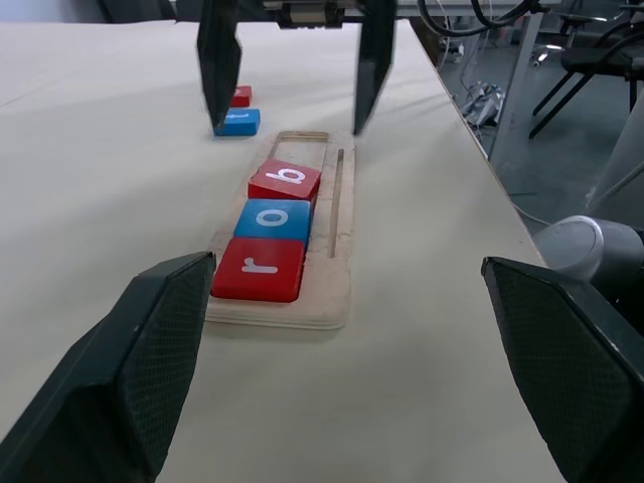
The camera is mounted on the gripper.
<question>How far away does pixel (187, 347) sit from the point where this was shot? No need to be exact.</question>
<answer>Approx. 81 millimeters.</answer>
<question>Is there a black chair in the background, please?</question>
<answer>Yes, there is a black chair in the background.</answer>
<question>How far away from the viewer does the blue tile located at (237, 122) sit? No need to be exact.</question>
<answer>Approx. 244 millimeters.</answer>
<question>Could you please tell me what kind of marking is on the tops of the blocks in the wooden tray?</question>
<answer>White lowercase letters</answer>
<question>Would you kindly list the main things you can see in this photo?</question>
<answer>I can see red and blue blocks, a wooden tray, a pale table, dark gripper fingers, cables and a chair.</answer>
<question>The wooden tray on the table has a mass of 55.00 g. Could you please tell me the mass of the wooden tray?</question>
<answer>55.00 g</answer>
